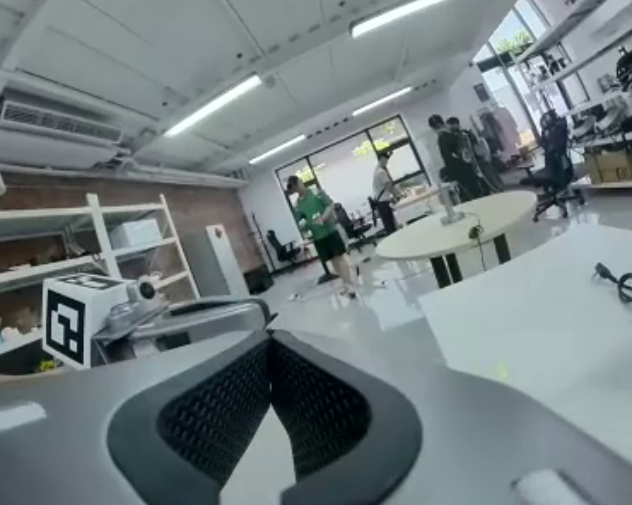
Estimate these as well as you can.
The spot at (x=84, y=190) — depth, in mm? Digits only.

2204

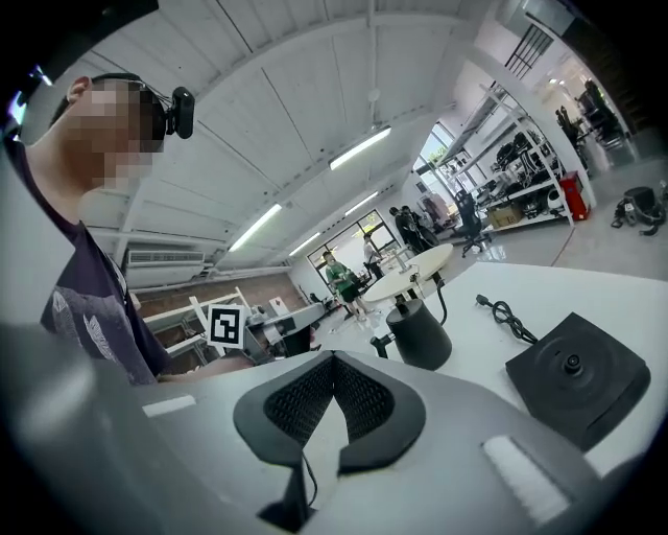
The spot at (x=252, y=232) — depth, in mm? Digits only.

2400

